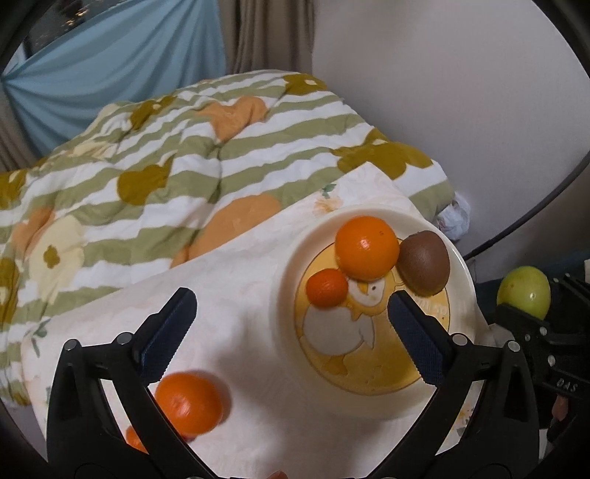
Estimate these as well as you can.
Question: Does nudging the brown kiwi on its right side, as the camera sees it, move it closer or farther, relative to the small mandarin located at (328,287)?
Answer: closer

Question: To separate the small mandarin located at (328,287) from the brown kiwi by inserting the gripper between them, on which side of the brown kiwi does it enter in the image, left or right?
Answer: left

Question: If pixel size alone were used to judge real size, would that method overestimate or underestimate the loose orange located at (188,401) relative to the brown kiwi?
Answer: overestimate

